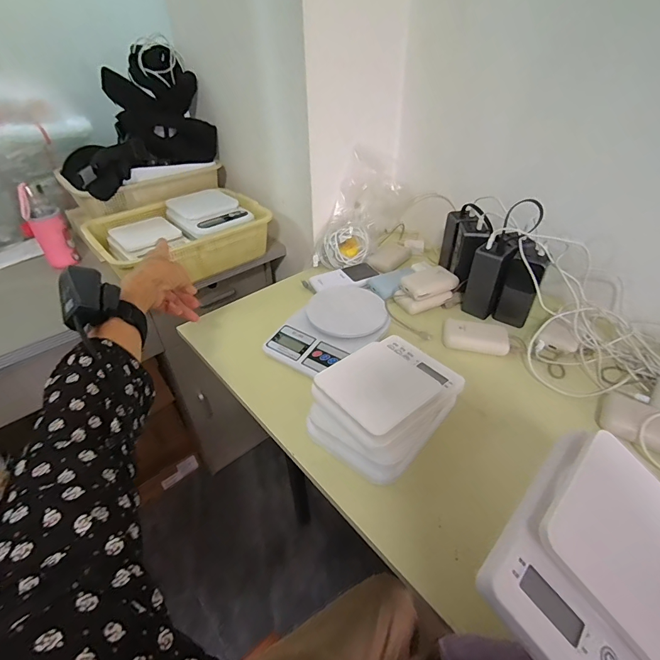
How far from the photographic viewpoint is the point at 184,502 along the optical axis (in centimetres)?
121.5

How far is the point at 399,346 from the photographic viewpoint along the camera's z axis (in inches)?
22.37

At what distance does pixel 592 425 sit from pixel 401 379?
0.272 m

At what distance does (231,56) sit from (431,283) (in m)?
0.640

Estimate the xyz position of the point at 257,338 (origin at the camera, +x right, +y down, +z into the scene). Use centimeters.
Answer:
(-13.2, 1.5, 69.0)

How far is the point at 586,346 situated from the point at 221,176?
926mm

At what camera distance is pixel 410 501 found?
439 mm

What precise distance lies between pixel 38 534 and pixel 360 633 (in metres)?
0.524

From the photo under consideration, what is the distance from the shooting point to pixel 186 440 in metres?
1.266

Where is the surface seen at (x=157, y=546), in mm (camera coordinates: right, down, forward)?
(-513, 643, 1125)

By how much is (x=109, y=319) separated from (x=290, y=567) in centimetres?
97.9

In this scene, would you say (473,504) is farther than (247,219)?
No

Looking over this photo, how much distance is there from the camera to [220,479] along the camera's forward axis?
1252 millimetres

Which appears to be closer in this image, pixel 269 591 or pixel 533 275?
pixel 533 275

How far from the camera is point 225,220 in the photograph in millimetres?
843

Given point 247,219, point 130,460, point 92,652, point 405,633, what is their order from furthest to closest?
point 247,219
point 405,633
point 130,460
point 92,652

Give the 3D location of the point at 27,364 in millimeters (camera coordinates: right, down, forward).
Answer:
(-583, 66, 732)

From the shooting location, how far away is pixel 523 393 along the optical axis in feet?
1.830

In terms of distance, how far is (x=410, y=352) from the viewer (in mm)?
558

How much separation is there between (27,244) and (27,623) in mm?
1081

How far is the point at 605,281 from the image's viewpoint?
0.667 metres

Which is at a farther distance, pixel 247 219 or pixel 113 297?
pixel 247 219

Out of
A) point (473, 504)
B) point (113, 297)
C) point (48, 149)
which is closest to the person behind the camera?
point (113, 297)
